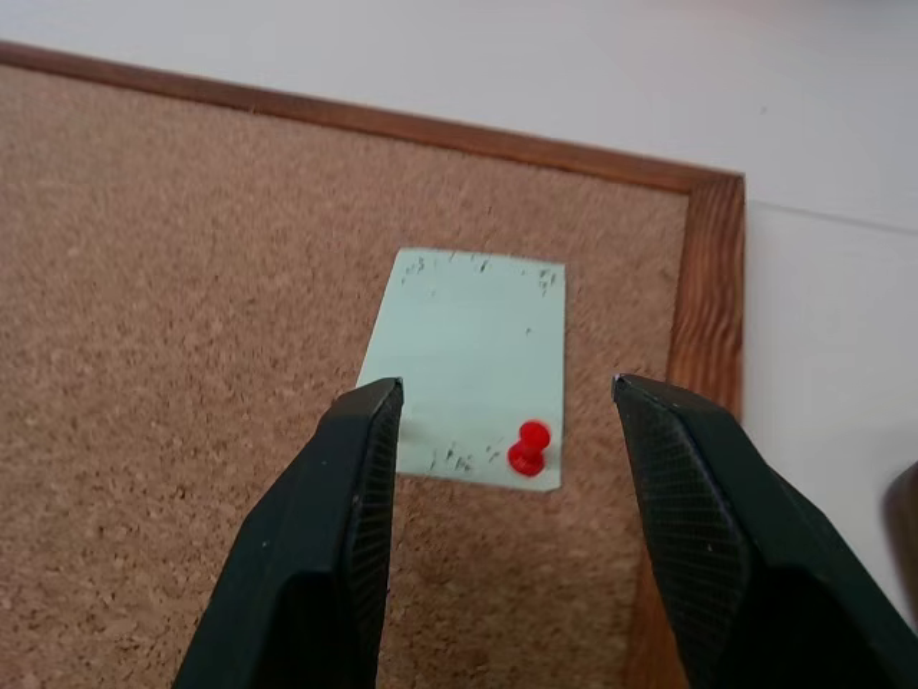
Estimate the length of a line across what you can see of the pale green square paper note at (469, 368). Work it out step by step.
Physical size ≈ 5.1 cm
Opposite edges: (365, 359), (562, 376)
Size in pixels = √((562 - 365)² + (376 - 359)²) = 198 px
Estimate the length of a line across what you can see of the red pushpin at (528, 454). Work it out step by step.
Physical size ≈ 1.2 cm
Opposite edges: (519, 472), (544, 424)
Size in pixels = √((544 - 519)² + (472 - 424)²) = 54 px
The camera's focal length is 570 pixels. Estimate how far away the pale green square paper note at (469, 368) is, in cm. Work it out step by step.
Distance from the camera = focal length × physical size / size in pixels = 570 × 5.1 / 198 = 14.7 cm
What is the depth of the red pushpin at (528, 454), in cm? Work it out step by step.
Distance from the camera = focal length × physical size / size in pixels = 570 × 1.2 / 54 = 12.7 cm
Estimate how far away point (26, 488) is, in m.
0.121
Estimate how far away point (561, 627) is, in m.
0.104
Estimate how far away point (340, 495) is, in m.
0.067
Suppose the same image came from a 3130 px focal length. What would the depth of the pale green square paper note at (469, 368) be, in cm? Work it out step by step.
Distance from the camera = focal length × physical size / size in pixels = 3130 × 5.1 / 198 = 80.6 cm
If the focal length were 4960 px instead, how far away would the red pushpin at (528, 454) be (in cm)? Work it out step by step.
Distance from the camera = focal length × physical size / size in pixels = 4960 × 1.2 / 54 = 110.2 cm
